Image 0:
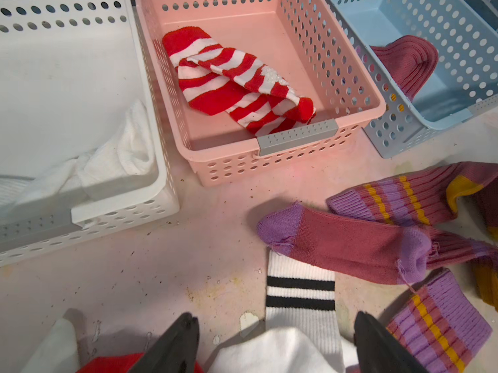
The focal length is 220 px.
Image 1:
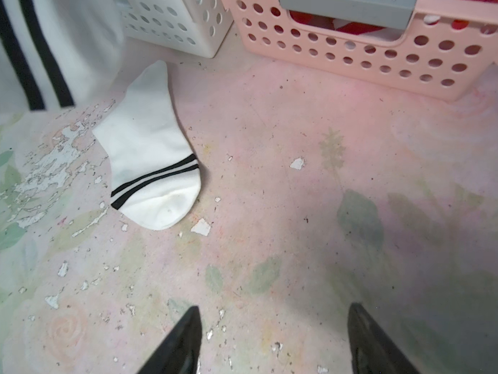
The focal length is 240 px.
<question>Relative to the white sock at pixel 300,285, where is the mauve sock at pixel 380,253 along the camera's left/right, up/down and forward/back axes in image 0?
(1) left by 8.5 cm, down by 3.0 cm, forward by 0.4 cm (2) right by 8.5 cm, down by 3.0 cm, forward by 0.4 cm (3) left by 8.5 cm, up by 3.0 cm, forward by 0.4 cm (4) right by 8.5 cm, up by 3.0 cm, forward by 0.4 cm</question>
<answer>4</answer>
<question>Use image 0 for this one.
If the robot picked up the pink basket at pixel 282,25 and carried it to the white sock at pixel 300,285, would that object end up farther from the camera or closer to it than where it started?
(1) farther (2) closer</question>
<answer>2</answer>
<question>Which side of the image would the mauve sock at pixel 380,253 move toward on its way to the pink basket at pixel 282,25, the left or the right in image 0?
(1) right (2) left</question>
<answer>2</answer>
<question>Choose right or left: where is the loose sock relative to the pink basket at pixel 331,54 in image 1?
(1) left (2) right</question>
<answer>1</answer>
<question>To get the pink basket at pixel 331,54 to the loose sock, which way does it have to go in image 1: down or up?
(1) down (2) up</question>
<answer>1</answer>
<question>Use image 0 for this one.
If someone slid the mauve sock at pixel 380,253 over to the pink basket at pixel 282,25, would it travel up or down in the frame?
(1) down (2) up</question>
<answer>2</answer>
